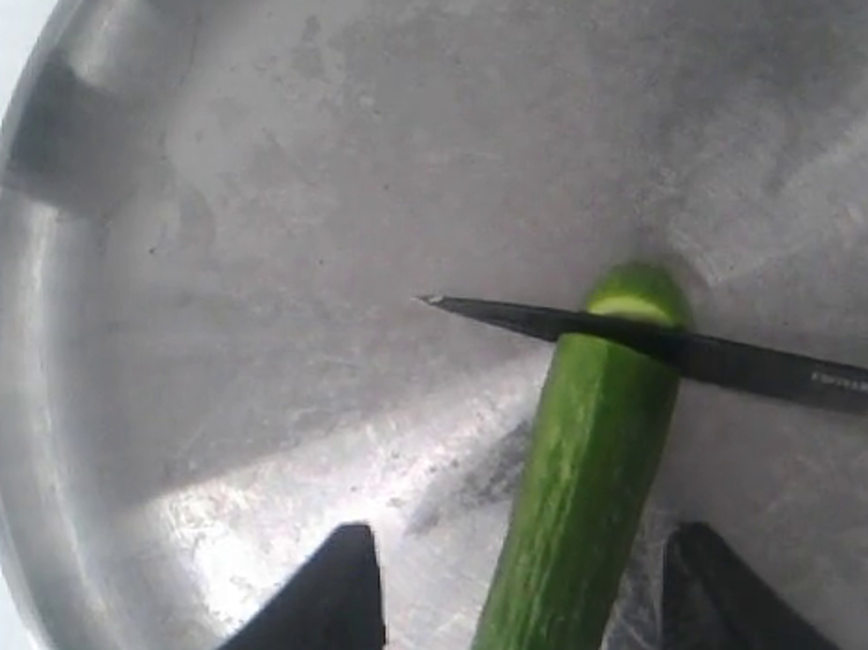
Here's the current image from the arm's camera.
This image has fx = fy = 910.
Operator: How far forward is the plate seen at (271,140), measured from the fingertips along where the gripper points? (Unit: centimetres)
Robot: Close to 9.6 cm.
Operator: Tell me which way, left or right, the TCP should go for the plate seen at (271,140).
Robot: From what I can see, left.
